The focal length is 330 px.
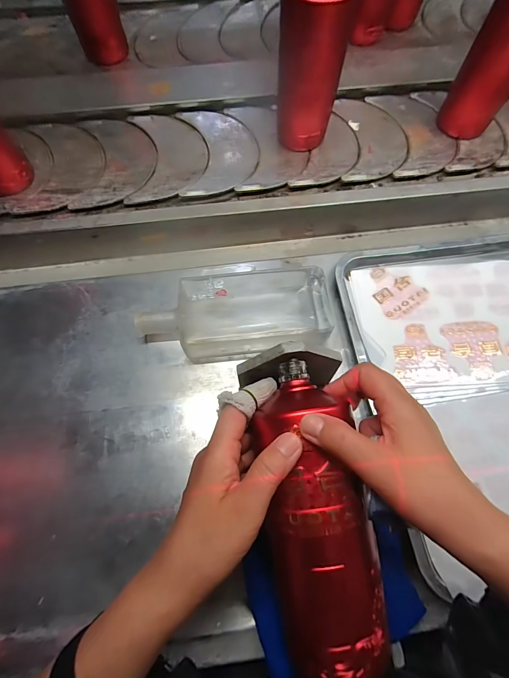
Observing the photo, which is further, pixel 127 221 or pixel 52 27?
pixel 52 27

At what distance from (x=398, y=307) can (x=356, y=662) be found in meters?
0.35

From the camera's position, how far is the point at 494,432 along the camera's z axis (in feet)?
1.22

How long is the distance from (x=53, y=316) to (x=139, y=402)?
0.573 feet

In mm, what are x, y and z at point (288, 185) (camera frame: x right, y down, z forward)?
(50, -221, 482)

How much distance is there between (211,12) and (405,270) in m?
0.65

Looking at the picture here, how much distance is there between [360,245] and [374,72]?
0.31 metres

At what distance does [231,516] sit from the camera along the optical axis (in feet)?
0.68

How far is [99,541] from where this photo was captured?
1.083ft

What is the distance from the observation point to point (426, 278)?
1.471ft

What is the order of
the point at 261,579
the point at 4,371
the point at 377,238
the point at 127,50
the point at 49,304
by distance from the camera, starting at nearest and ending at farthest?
the point at 261,579 → the point at 4,371 → the point at 49,304 → the point at 377,238 → the point at 127,50

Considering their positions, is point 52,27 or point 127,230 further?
point 52,27

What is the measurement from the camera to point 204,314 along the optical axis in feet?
1.25

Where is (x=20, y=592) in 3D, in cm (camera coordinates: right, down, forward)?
(-22.5, 24.3, 32.2)

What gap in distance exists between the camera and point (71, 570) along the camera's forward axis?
320mm

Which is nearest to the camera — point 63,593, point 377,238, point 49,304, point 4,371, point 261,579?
point 261,579

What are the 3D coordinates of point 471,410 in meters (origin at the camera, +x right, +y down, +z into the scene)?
(0.245, 0.081, 0.378)

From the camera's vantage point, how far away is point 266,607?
0.26 meters

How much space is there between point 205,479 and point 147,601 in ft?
0.25

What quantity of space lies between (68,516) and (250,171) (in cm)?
49.4

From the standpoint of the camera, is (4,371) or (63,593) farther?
(4,371)

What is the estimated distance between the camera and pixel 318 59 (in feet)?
1.32

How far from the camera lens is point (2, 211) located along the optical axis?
46.9 centimetres
